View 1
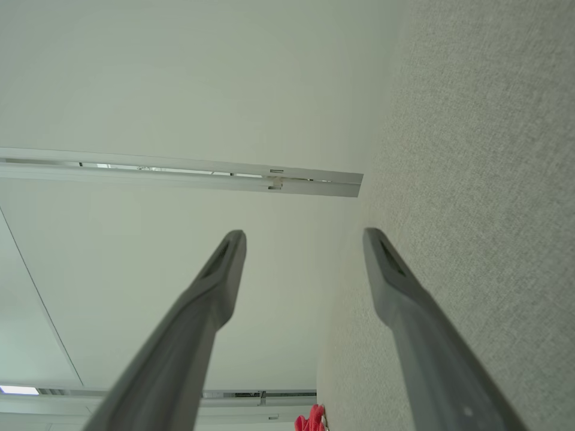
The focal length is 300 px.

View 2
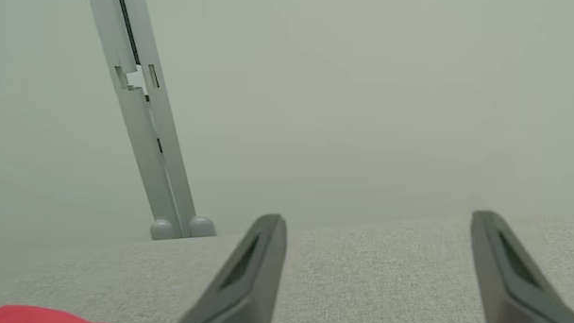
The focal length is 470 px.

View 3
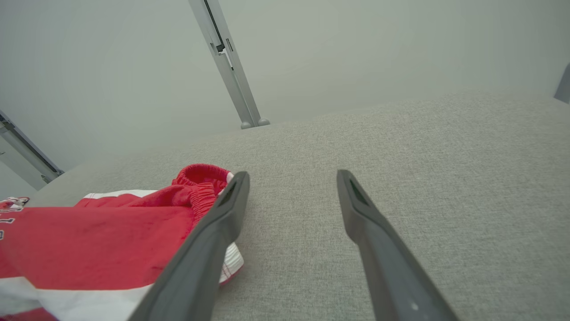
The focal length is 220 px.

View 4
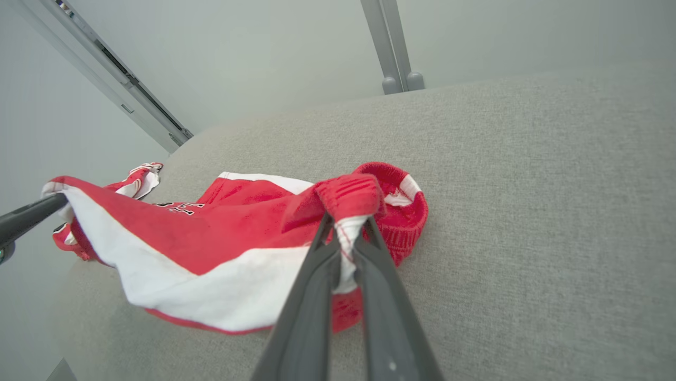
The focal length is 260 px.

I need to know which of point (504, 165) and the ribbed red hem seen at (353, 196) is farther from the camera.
My answer is point (504, 165).
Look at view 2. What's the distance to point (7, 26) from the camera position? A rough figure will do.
30 in, roughly.
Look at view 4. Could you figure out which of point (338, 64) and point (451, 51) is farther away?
Point (338, 64) is farther.
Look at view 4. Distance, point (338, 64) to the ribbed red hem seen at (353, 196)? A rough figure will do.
Roughly 28 in.
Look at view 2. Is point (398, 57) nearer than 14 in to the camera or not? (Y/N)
N.
